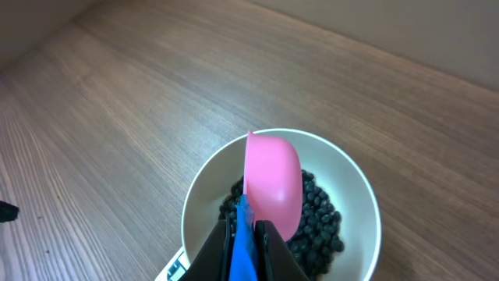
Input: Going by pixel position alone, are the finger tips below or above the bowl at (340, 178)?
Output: below
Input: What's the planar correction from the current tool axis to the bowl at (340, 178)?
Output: right 90 mm; down 65 mm
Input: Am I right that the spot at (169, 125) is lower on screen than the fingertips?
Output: no
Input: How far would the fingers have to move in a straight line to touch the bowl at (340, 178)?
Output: approximately 176 mm
